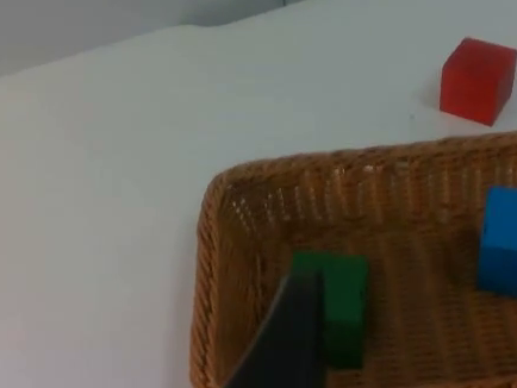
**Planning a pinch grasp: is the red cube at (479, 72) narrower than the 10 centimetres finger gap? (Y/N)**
Y

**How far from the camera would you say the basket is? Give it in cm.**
53.2

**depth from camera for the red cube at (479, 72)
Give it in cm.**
60.7

